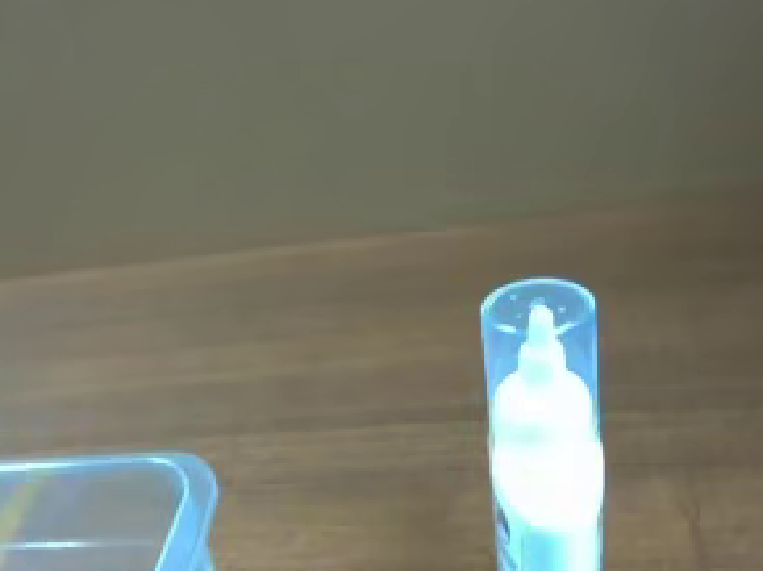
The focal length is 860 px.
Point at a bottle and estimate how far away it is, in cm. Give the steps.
Location: (540, 311)
Endpoints: (496, 499), (601, 493)
Apparent size = sqrt((601 - 496)**2 + (499 - 493)**2) = 105 px
Actual size ~ 2.7 cm
Depth = focal length * actual size / apparent size = 860 * 2.7 / 105 = 22.1 cm
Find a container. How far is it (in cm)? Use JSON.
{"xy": [38, 556], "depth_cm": 29.6}
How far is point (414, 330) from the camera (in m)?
0.493
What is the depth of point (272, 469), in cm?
40.7
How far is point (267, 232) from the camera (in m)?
0.617
